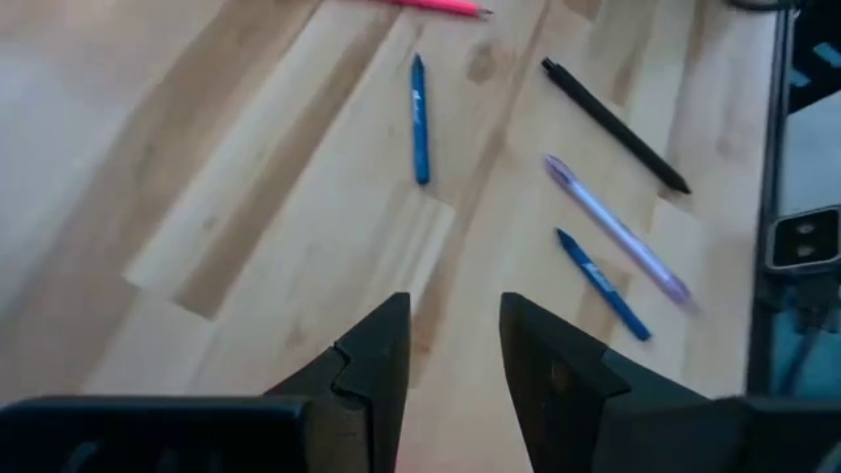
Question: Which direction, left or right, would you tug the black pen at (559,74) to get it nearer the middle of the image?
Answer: left

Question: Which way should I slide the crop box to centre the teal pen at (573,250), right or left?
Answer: right

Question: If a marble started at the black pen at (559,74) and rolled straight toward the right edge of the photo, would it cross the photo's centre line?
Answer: no

